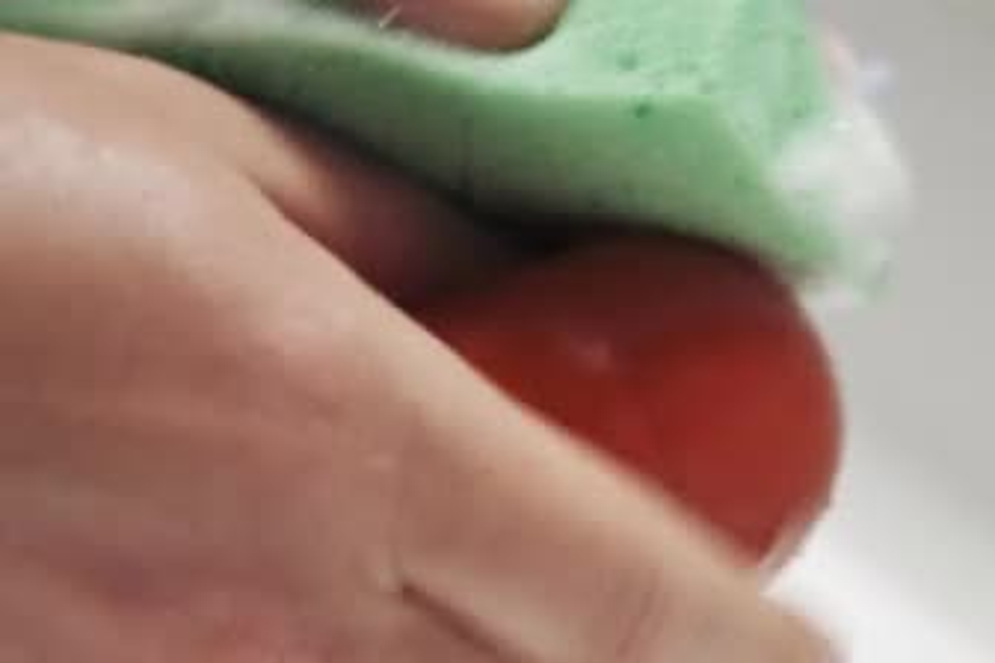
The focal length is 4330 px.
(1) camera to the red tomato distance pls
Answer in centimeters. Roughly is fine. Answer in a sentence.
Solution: That's 53 centimeters.
